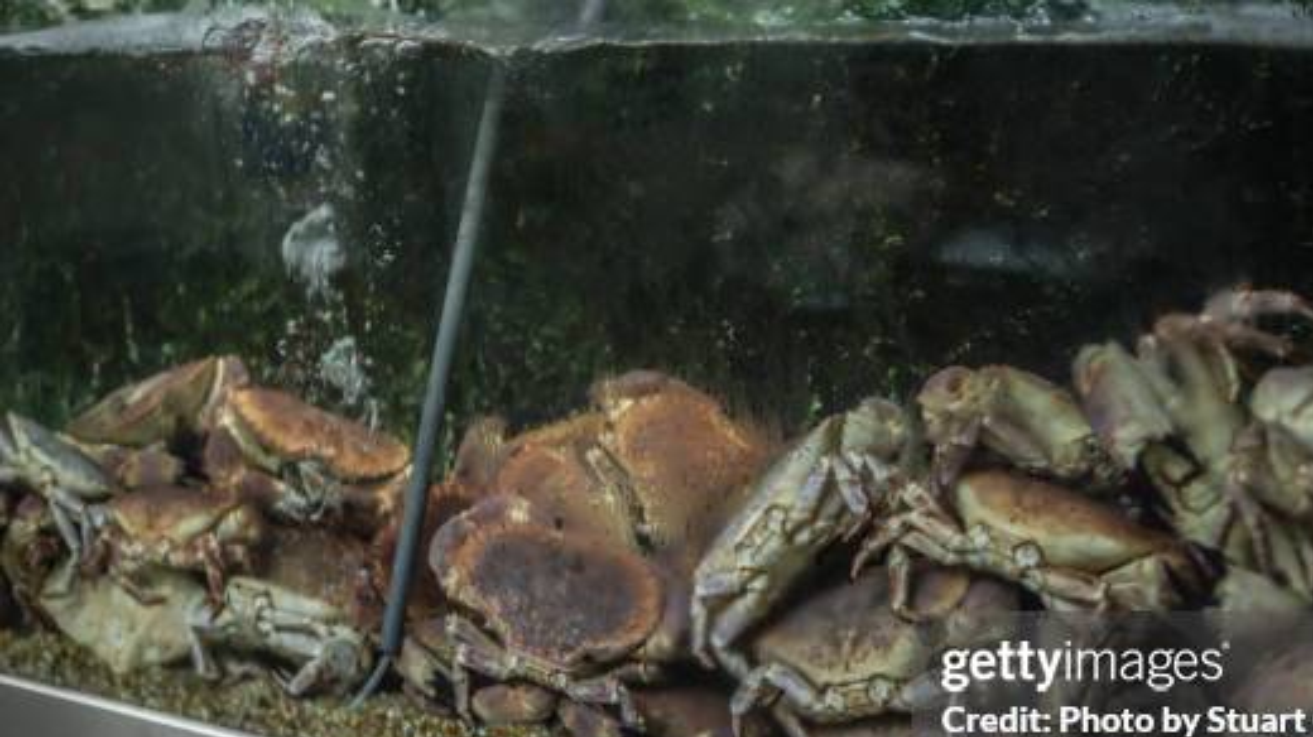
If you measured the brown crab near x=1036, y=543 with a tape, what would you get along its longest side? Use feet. 0.6 feet.
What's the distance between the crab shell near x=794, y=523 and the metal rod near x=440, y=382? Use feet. 1.0 feet.
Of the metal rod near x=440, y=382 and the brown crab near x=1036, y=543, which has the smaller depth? The brown crab.
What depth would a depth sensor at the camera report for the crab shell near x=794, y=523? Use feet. 5.2 feet.
